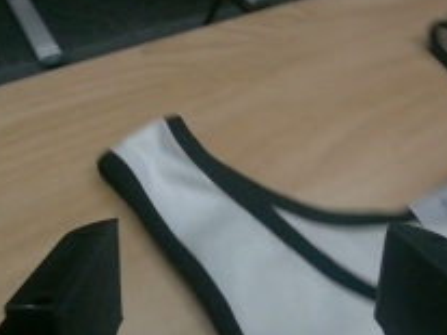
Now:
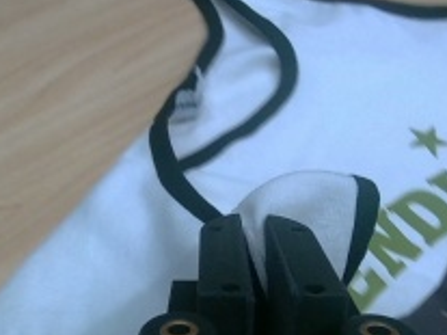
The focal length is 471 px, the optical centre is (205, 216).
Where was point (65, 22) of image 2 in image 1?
[332, 79]
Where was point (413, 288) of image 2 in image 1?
out of view
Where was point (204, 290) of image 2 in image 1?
on the gripper
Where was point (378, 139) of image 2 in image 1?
out of view
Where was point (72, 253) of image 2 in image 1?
out of view
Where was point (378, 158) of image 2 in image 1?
out of view
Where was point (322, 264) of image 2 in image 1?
on the gripper
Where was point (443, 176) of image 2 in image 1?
out of view
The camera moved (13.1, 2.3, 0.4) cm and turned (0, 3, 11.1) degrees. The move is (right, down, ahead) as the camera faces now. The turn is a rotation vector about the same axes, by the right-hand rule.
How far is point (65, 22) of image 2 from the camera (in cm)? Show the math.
Same point in image 1: (332, 79)
Lens distortion: small
Without the rotation = (332, 79) rotated by (0, -3, -11.1) degrees = (278, 61)
Shift in x = 278 - 65 = 213 px
Pixels from centre = 278 - 205 = 73 px
Depth = (focal length · move right - pixels from centre · move ahead) / shift = (471 · 13.1 - 73 · 0.4) / 213 = (6170.1 - 29.2) / 213 = 6140.9 / 213 = 28.8 cm
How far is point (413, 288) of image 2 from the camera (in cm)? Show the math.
Same point in image 1: out of view, so can't triangulate
Depth by eye ≈ 17.1 cm
